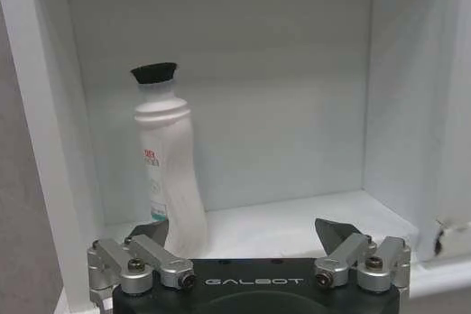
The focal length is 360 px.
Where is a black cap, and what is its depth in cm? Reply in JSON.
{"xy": [157, 73], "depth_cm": 23.8}
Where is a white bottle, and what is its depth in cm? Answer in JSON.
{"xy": [163, 118], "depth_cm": 23.9}
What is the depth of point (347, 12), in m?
0.325
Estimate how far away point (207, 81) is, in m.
0.319
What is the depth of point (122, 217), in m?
0.332
